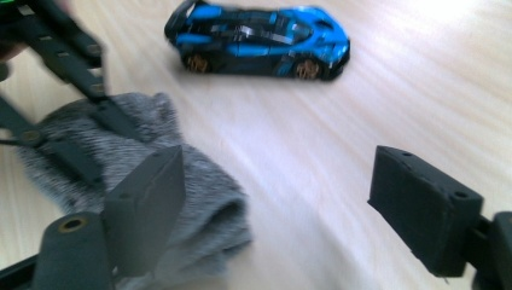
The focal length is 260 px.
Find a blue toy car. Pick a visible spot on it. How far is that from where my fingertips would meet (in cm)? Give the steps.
Where the fingertips would meet: at (276, 160), depth ≈ 11.2 cm
Blue toy car: at (283, 42), depth ≈ 20.3 cm
Ahead = object depth - fingertip depth = 20.3 - 11.2 = 9.1 cm
Right of the fingertips ≈ 1.2 cm
Down from the fingertips ≈ -8.5 cm
Distance = √(ahead² + right² + down²) = √(9.1² + 1.2² + (-8.5)²) = 12.5 cm
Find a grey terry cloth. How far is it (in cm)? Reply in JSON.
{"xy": [210, 235], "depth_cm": 12.3}
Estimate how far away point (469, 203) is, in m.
0.06
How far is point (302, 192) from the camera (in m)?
0.16
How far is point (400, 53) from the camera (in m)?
0.22
